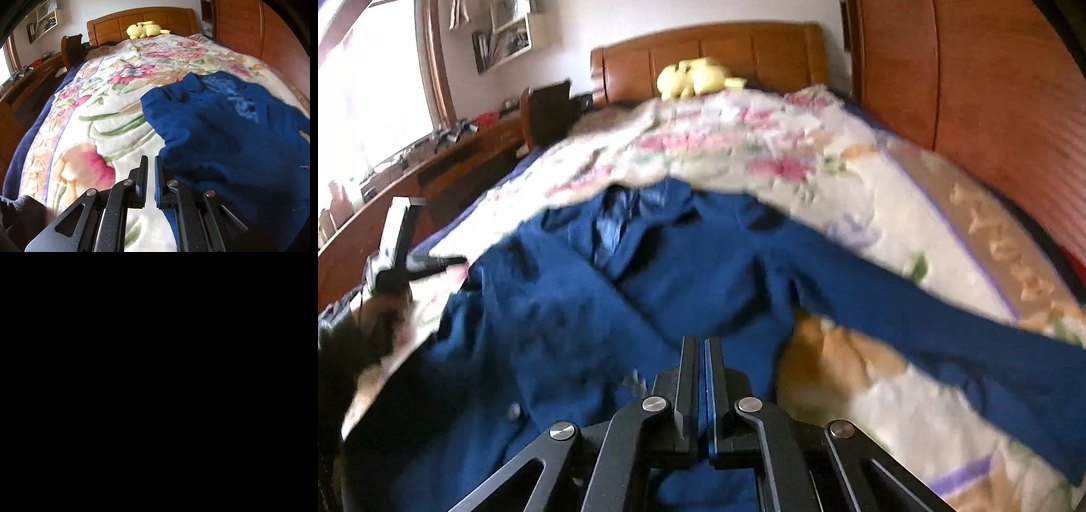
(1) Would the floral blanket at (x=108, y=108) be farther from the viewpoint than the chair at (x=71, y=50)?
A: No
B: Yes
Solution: A: No
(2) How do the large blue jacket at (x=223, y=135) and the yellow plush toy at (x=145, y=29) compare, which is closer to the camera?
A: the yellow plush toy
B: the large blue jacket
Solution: B: the large blue jacket
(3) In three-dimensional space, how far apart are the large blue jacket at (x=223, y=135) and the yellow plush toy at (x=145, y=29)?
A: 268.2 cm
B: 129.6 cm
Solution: B: 129.6 cm
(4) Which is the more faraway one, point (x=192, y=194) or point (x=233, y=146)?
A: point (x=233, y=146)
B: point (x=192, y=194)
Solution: A: point (x=233, y=146)
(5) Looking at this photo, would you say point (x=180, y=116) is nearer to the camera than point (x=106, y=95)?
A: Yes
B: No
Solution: A: Yes
